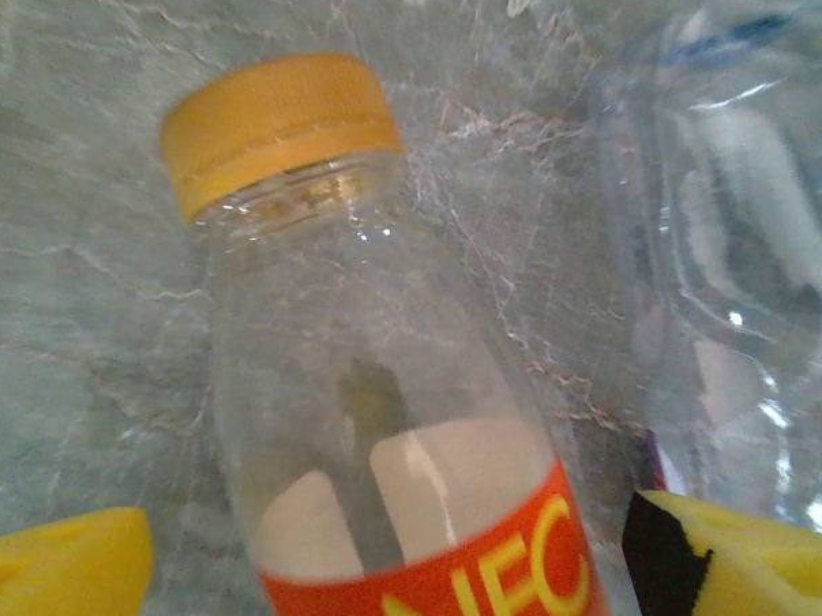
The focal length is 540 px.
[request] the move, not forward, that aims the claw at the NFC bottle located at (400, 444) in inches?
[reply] 0.1 to the right / 0.9 up
